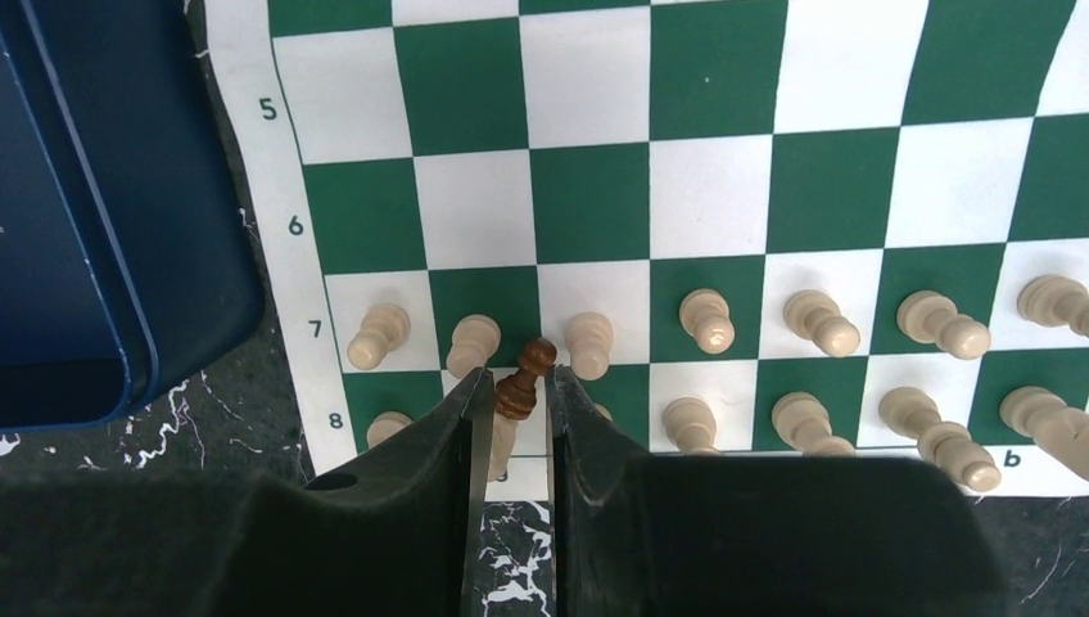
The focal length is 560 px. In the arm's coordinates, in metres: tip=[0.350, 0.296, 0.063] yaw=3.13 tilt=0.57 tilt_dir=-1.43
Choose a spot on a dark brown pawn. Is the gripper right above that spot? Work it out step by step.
Dark brown pawn: pixel (515, 388)
Going straight down, the gripper lands at: (533, 326)
Error right in the image ≈ -0.006 m
Error up in the image ≈ -0.020 m
Image right, in the arm's axes = (cos(yaw), sin(yaw)) = (cos(3.13), sin(3.13)) = (-1.000, 0.012)
Image up, in the arm's axes = (-sin(yaw), cos(yaw)) = (-0.012, -1.000)
Move = error right × image right + error up × image up = -0.006 × (-1.000, 0.012) + (-0.020) × (-0.012, -1.000) = (0.006, 0.020) m
Target = tip + move = (0.350, 0.296) + (0.006, 0.020) = (0.356, 0.316) m
Length of the move = √(0.006² + 0.020²) = 0.021 m
Lined up (within 0.02 m)? 0.021 ≥ 0.02, so no
